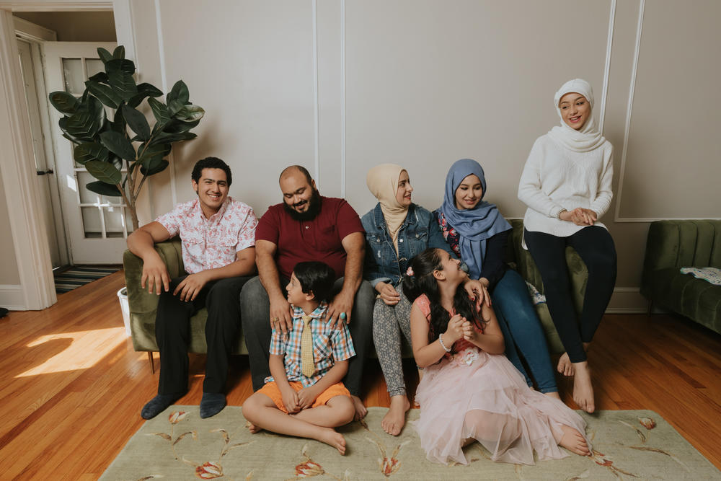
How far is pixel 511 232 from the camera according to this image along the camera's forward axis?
7.80 ft

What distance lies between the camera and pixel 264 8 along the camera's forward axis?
2.57m

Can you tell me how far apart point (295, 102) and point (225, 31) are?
62 centimetres

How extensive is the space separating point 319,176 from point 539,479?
6.80ft

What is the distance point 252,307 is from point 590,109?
75.4 inches

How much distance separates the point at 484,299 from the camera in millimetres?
1737

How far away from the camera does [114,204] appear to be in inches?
158

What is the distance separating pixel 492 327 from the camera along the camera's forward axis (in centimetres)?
168

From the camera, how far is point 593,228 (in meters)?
2.00

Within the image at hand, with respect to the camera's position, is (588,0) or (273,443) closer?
(273,443)

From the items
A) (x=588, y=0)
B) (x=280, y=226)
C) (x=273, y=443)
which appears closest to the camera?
(x=273, y=443)

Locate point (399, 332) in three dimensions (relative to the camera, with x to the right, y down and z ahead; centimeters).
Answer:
(18, 42, 184)

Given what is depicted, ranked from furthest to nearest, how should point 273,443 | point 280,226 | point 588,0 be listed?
1. point 588,0
2. point 280,226
3. point 273,443

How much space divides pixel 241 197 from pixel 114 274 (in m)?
2.00

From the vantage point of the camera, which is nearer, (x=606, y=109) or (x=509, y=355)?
(x=509, y=355)

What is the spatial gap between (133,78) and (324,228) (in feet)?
5.32

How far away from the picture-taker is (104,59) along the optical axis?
2.32m

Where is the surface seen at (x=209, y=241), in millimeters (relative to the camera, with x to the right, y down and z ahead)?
(-797, 8, 2125)

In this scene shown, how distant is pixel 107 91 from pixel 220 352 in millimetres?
1678

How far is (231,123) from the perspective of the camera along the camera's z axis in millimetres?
2699

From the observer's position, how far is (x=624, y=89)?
8.73ft

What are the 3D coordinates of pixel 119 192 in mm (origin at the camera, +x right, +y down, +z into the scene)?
(-1558, -312, 2602)

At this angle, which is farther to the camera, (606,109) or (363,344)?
(606,109)
